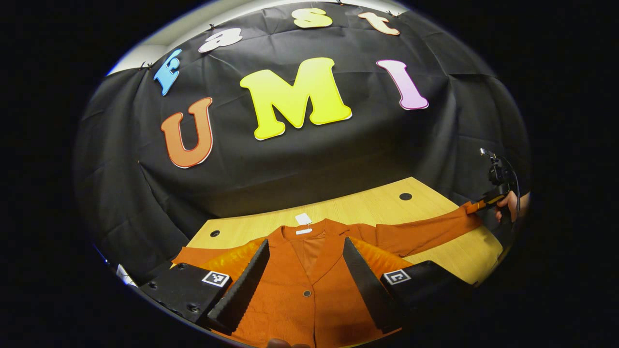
Question: Estimate the distance between the camera and the surface at <283, 98>.
A) 0.473 m B) 1.003 m
Answer: A) 0.473 m

Question: Assess if the surface at <429, 198> is at a larger distance from the camera than the surface at <434, 167>.
A) Yes B) No
Answer: B) No

Question: Please report the distance between the lens and the surface at <273, 184>.
A) 1.081 m B) 0.591 m C) 0.323 m
Answer: B) 0.591 m

Question: Which of these is closer to the viewer: the surface at <335, 286> or the surface at <412, 197>?
A) the surface at <335, 286> B) the surface at <412, 197>
Answer: A) the surface at <335, 286>

